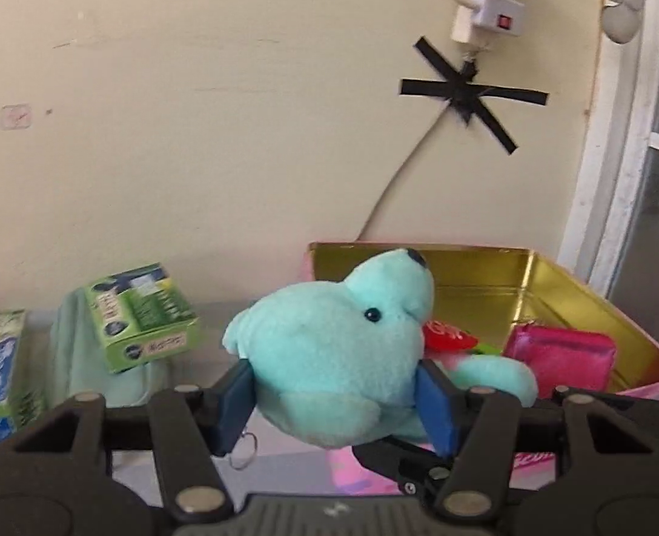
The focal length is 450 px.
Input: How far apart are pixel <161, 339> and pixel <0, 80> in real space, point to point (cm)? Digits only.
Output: 31.3
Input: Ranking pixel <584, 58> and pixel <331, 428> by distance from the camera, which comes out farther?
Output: pixel <584, 58>
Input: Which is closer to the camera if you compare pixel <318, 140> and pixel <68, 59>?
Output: pixel <68, 59>
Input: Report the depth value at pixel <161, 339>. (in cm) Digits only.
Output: 32.9
